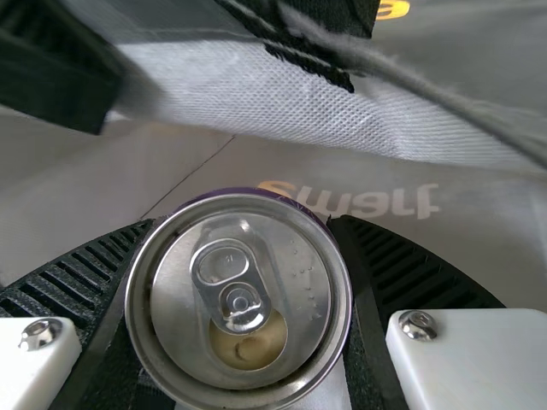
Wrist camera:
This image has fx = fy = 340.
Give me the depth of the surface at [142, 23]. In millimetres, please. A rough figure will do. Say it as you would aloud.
One hundred three millimetres.
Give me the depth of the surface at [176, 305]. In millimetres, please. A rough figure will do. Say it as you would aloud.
Eighty-three millimetres.
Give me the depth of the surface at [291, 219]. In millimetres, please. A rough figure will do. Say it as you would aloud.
Eighty-seven millimetres.
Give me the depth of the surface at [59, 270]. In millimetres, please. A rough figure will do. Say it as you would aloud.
Eighty-four millimetres.
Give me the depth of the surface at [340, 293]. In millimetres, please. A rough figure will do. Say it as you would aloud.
Eighty-three millimetres.
